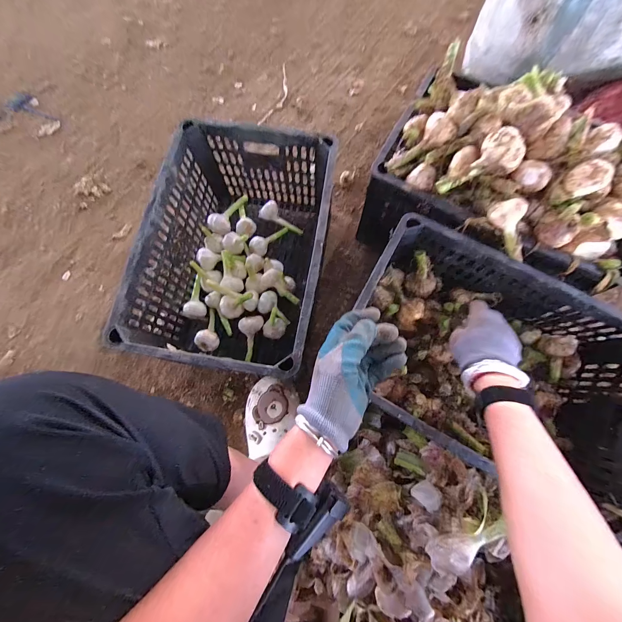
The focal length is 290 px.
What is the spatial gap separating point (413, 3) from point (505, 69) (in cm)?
52.3

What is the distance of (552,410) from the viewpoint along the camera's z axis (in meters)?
0.523

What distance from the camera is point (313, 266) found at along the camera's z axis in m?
0.453

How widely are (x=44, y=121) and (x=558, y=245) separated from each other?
1.305 metres

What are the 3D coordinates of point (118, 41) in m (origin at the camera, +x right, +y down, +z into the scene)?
(-0.614, -0.856, 0.913)

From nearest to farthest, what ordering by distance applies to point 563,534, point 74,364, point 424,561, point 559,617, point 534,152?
point 559,617 → point 563,534 → point 424,561 → point 534,152 → point 74,364

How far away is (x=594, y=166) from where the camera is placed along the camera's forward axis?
39.8cm

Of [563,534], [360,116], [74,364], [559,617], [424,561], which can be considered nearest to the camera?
[559,617]

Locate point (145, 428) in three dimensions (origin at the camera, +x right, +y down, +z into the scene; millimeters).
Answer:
(-147, 104, 254)

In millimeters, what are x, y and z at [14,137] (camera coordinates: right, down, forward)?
(-840, -492, 813)

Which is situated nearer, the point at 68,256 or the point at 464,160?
the point at 464,160

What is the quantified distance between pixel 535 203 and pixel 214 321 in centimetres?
62.4

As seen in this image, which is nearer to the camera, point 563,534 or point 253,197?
point 563,534

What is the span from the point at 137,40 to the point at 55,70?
0.269 m

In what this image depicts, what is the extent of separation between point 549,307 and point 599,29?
556 millimetres

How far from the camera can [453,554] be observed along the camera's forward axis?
379 millimetres

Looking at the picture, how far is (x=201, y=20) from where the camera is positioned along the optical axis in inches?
36.35

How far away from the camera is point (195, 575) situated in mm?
231

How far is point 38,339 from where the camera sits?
2.172 ft

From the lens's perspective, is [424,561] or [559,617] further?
[424,561]

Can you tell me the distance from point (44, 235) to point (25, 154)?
26.2 cm

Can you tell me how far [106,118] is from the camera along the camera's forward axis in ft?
2.756

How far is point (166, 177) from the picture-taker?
50.3 cm
